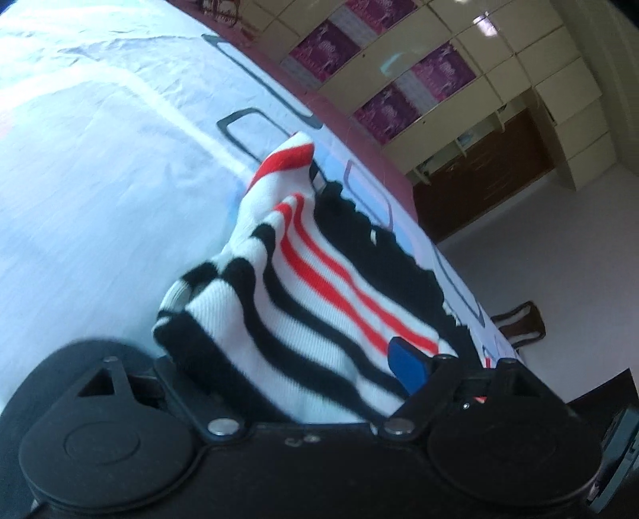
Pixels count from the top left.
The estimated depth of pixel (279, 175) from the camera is 0.22 meters.
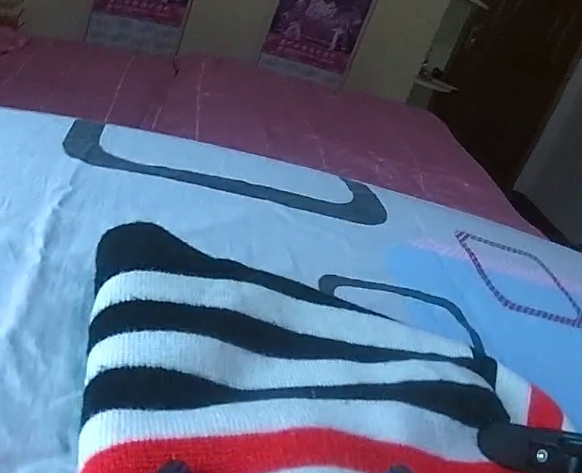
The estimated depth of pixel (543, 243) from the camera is 0.57 meters.
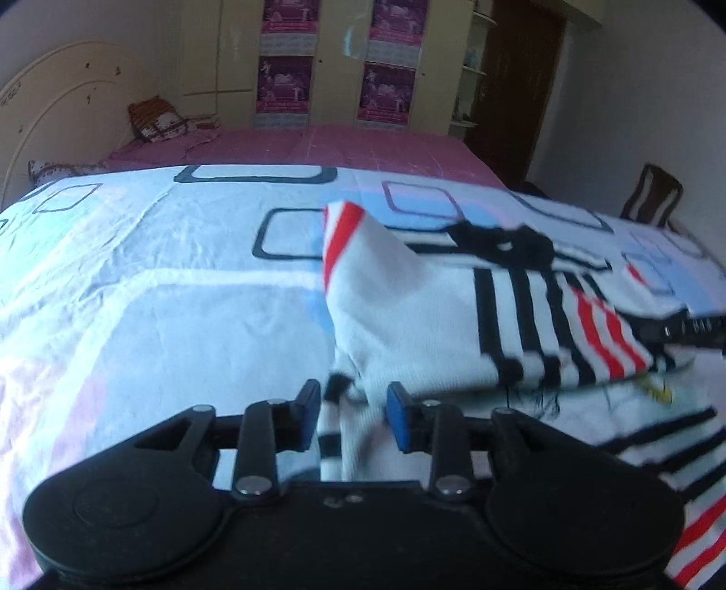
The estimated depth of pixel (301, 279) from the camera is 0.29 meters.
